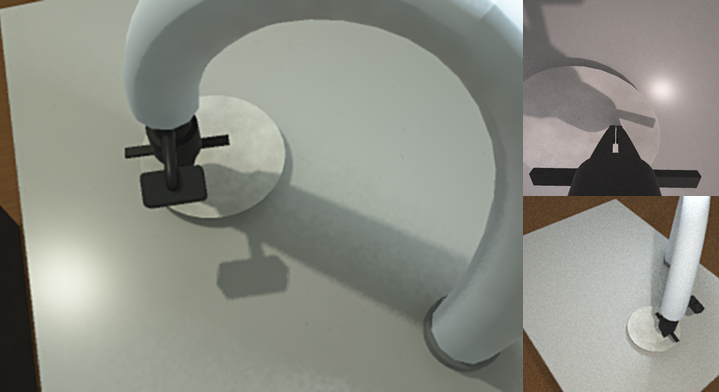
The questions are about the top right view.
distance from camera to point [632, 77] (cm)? About 13.4 cm.
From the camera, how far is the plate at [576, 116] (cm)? About 14.9 cm.
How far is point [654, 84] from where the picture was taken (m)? About 0.138 m.
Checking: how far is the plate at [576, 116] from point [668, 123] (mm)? About 128 mm.
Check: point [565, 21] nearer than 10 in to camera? Yes.
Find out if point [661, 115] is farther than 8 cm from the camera Yes.
